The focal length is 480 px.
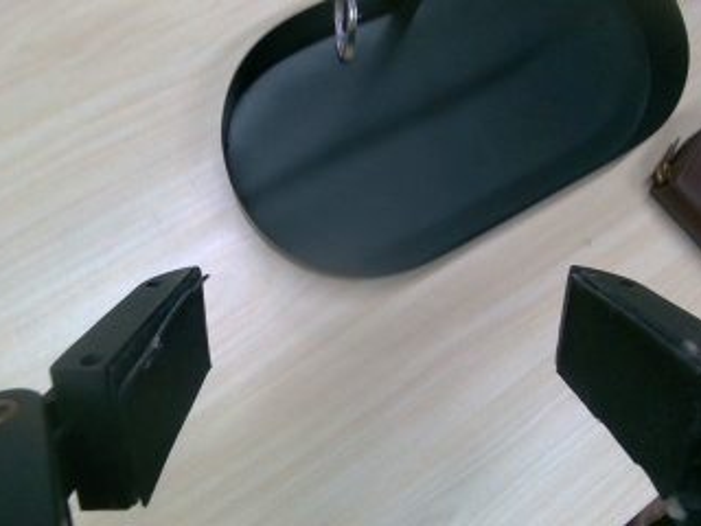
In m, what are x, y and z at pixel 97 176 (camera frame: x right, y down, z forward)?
(-0.138, -0.047, 0.255)

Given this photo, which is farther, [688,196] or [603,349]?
[688,196]

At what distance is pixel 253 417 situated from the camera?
0.256 metres

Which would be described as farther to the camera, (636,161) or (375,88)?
(636,161)

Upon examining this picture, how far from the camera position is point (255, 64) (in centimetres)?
27.4

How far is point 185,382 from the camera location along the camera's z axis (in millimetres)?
84

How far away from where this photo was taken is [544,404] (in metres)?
0.286

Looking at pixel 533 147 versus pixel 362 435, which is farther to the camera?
pixel 533 147

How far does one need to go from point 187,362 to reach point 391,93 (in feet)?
0.801

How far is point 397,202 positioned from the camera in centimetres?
28.4

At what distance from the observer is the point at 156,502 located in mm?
244

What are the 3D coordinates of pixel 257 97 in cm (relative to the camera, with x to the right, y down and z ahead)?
(-5.5, -9.6, 27.6)

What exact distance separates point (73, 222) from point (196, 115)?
3.50 inches

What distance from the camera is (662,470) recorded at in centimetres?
7.2

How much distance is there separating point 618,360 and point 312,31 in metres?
0.264

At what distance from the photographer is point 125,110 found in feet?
0.856

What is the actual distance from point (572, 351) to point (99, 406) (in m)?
0.083
